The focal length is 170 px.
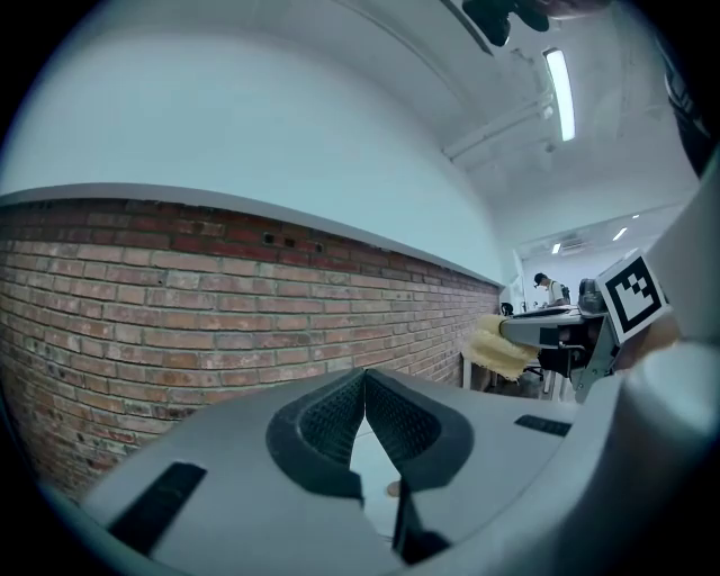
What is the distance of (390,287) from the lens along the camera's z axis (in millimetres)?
862

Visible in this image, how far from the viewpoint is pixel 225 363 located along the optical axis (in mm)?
405

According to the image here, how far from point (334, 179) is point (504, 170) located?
10.207ft

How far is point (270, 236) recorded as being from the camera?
1.791ft

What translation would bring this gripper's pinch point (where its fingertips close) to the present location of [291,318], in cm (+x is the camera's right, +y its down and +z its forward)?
(-25.0, 5.9, 44.5)

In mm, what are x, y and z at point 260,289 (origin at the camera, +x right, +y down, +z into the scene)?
(-332, 11, 506)

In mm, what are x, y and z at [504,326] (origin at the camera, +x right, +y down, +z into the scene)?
(178, 51, 174)

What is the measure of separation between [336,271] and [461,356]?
1298 millimetres

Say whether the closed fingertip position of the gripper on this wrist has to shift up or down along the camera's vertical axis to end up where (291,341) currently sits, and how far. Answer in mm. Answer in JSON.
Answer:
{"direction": "down", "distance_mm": 135}

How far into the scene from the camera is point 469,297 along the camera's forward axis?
1529 mm

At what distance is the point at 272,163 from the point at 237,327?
531 mm

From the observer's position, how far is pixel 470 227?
4.878 feet

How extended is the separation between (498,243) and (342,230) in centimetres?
315.9

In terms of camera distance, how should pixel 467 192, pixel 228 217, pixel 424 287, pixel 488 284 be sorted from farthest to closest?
pixel 488 284 > pixel 467 192 > pixel 424 287 > pixel 228 217

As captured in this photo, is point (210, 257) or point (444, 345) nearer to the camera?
point (210, 257)

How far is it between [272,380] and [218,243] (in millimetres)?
479

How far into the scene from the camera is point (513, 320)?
0.166 meters

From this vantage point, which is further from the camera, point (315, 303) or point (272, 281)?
point (315, 303)

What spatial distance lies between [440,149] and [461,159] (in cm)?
35.5

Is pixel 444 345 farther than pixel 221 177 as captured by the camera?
Yes

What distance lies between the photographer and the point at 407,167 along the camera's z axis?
92.3 cm

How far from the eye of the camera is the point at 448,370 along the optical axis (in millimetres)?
1117

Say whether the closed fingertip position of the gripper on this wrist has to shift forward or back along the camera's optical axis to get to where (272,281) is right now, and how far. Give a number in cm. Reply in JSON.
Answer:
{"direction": "forward", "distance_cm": 42.5}

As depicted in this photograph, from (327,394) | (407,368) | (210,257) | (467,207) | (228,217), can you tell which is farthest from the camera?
(467,207)

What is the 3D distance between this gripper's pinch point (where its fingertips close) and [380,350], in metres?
0.703

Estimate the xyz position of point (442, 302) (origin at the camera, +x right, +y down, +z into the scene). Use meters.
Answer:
(0.584, 0.114, 1.167)

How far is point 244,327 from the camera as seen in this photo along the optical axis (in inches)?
18.11
